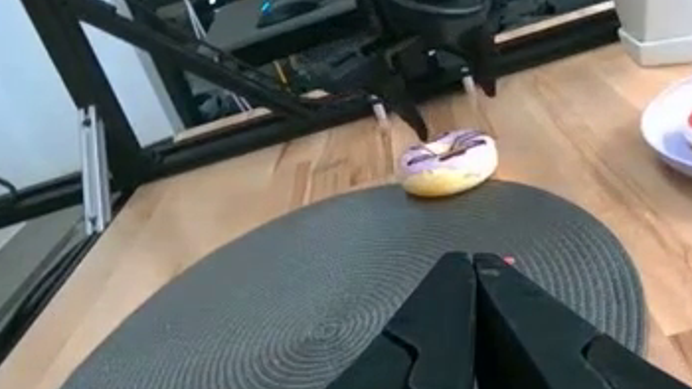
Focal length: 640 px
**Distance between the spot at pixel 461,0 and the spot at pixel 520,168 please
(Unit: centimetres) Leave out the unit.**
14.7

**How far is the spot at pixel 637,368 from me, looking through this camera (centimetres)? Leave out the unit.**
6.4

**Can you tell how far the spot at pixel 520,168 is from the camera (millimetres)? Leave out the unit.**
507

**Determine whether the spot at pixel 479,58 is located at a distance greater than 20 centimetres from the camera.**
Yes.

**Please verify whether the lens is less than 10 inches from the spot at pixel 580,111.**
No.

